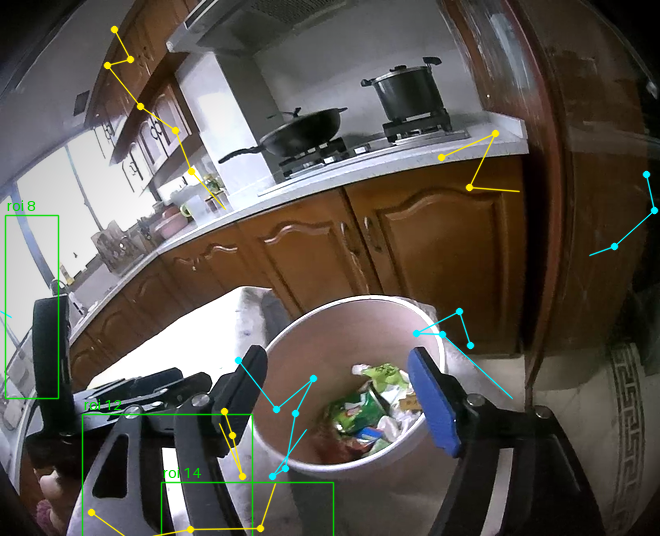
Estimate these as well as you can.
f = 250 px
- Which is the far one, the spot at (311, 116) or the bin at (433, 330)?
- The spot at (311, 116), it's more distant.
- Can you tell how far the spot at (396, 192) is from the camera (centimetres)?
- Close to 57.8 cm.
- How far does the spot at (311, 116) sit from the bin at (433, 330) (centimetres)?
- Around 81.1 cm, point to point.
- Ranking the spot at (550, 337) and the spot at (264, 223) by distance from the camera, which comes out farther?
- That would be the spot at (264, 223).
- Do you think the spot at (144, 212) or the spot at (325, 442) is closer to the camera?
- It looks like the spot at (325, 442) is nearer.
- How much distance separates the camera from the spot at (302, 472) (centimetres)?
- About 16.3 cm from the camera.
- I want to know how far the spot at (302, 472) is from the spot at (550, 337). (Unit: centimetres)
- Straight line: 67.3 cm.
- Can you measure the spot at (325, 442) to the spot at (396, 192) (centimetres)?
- About 54.2 cm apart.
